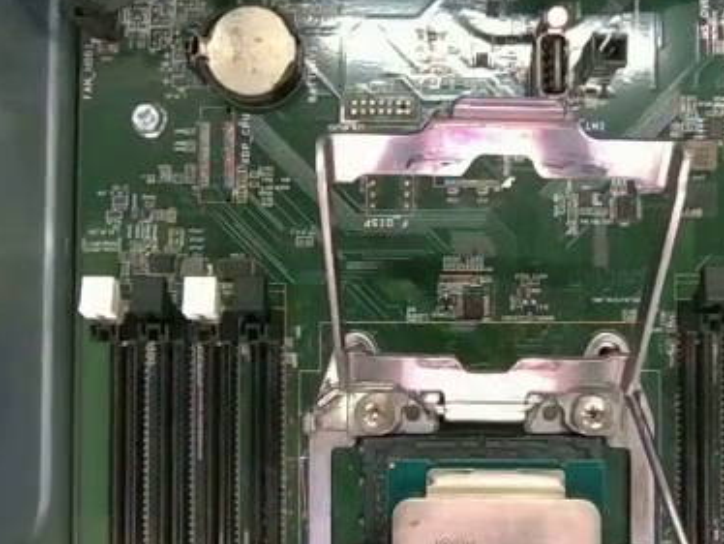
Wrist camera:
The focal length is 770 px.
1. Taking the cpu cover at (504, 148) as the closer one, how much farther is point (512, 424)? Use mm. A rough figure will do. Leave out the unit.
40
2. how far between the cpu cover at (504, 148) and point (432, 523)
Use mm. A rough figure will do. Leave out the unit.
78
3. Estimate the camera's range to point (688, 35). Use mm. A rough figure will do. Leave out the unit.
167
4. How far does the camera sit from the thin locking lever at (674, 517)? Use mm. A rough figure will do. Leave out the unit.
161
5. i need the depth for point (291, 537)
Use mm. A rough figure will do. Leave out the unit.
170
